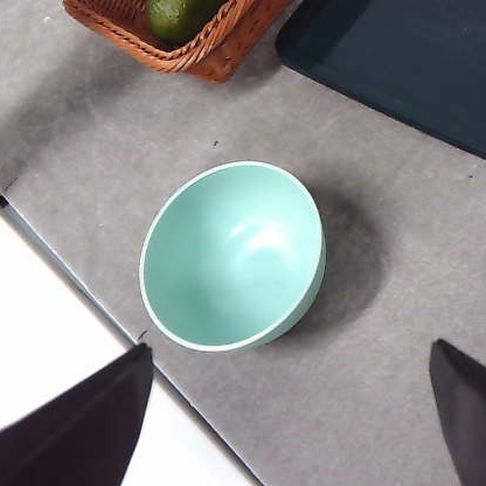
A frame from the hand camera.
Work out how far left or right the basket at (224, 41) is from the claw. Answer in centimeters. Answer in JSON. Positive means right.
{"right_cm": -5.0}
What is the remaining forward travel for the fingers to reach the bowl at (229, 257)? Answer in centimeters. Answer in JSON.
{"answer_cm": 23.8}
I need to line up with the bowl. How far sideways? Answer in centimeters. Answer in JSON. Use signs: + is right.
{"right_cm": -4.4}
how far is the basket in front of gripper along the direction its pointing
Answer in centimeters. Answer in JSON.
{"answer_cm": 31.9}
